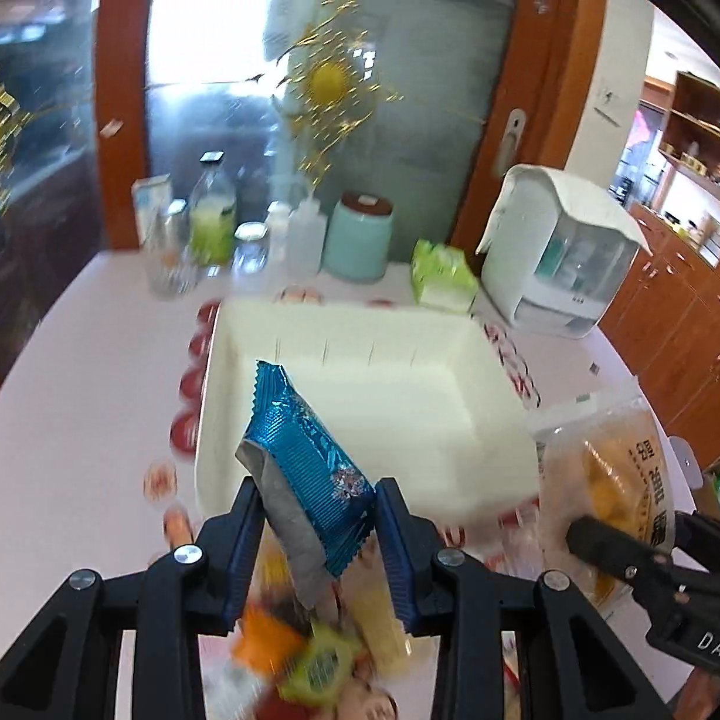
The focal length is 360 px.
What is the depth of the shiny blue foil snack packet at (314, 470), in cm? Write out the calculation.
Physical size: about 3.0 cm
Opposite edges: (261, 493), (347, 456)
Apparent size = sqrt((347 - 261)^2 + (493 - 456)^2) = 94 px
Depth = focal length * physical size / apparent size = 360 * 3.0 / 94 = 11.5 cm
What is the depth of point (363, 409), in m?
0.422
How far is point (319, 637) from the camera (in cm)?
23.8
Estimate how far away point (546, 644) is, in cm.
4.5
